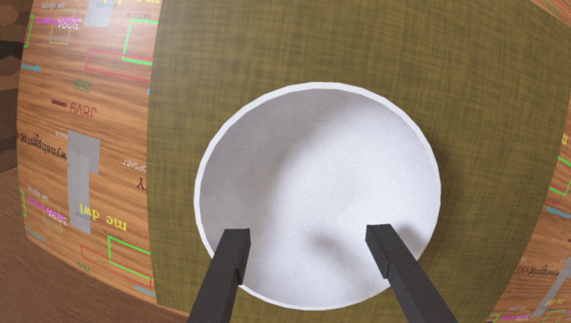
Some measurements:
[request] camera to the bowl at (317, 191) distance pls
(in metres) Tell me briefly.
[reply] Looks like 0.185 m.
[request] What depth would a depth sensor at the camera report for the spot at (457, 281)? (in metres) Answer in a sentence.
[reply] It's 0.207 m away.
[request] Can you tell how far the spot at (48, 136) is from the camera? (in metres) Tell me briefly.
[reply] Maybe 0.190 m.
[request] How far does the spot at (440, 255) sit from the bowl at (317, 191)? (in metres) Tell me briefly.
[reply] Just about 0.123 m.
